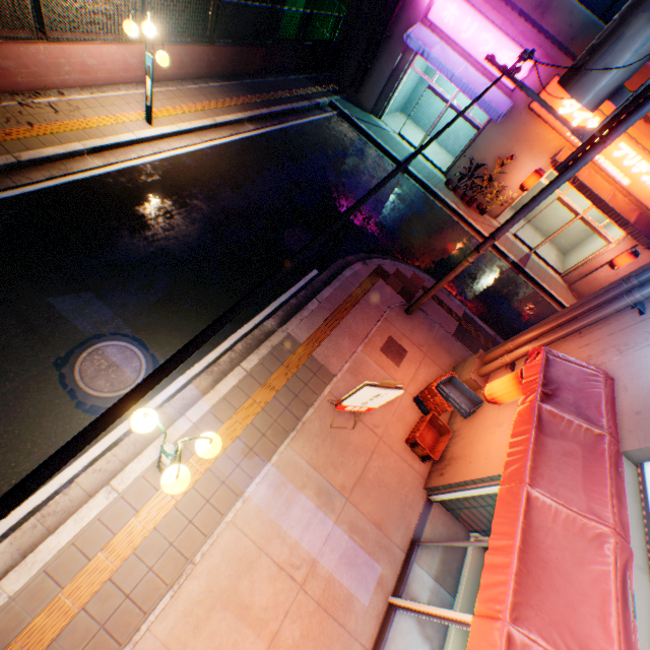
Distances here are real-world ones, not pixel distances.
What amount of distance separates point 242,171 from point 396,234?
5.70m

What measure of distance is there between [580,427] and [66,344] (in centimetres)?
792

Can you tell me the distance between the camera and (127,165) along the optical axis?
8180 mm

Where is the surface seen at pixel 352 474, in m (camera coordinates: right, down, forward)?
(0.55, 2.94, 6.38)

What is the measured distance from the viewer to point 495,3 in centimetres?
1174

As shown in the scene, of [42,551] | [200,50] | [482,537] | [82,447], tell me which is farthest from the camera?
[200,50]

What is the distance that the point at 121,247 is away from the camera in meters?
6.97

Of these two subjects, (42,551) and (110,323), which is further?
(110,323)

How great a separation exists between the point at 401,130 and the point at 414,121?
6.61 ft

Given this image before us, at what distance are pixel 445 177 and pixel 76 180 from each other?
14970mm

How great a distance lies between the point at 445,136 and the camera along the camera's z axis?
58.1 ft

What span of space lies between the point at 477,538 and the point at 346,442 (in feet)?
10.9

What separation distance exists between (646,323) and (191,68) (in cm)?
1368

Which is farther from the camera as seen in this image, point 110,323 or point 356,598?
point 110,323

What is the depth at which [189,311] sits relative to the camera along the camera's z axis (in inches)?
271

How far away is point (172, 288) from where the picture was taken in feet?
22.9

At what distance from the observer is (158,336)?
20.8 ft

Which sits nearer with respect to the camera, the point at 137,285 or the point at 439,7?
the point at 137,285

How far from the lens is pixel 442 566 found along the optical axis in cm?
622

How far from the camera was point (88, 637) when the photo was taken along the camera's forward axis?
394cm

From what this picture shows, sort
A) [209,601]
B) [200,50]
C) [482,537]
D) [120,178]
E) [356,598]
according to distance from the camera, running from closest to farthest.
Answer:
[209,601], [356,598], [482,537], [120,178], [200,50]

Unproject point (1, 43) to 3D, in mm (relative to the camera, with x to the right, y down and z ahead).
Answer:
(-6773, -5901, 6805)

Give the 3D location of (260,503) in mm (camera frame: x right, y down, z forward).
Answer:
(-1081, 2989, 5449)
